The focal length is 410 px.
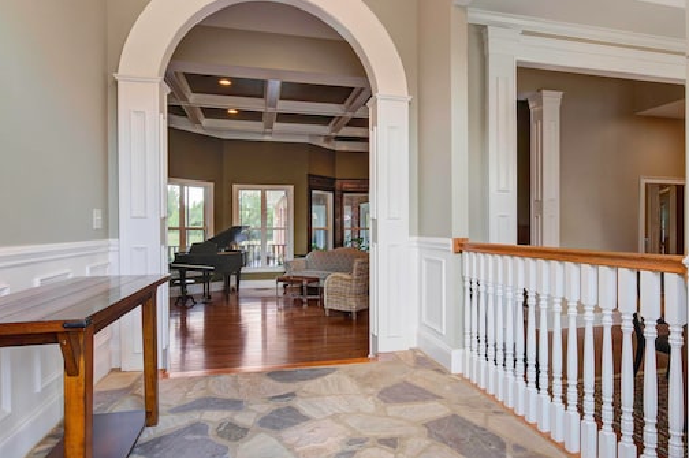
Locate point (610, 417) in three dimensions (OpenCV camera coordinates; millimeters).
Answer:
(1184, 838, 1752)

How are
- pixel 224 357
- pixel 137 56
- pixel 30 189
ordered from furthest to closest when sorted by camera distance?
pixel 224 357
pixel 137 56
pixel 30 189

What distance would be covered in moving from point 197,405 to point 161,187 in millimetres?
1648

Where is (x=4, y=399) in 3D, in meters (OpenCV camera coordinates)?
(-1.51, 0.76, 1.93)

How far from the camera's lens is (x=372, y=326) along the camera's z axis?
11.8 ft

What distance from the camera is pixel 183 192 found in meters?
7.85

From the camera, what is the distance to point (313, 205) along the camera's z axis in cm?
915

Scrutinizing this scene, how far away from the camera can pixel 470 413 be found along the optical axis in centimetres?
238

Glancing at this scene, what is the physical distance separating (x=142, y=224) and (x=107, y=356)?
3.29ft

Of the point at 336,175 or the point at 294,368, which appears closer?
the point at 294,368

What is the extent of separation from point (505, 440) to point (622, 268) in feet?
3.51

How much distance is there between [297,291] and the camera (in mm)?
7752

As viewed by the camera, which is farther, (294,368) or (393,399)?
(294,368)

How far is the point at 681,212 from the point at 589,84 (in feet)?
10.5

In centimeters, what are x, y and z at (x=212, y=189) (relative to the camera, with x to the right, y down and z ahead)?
(-259, -79, 827)

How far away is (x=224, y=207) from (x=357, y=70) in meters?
4.83

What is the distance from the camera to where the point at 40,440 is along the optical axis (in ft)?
7.28

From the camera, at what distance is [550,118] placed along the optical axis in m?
5.03

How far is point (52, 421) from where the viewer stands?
2363mm

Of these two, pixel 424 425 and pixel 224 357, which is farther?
pixel 224 357

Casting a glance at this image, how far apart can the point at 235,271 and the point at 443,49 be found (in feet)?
18.3

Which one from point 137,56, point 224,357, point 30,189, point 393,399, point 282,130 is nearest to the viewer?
point 30,189

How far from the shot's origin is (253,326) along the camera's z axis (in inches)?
202
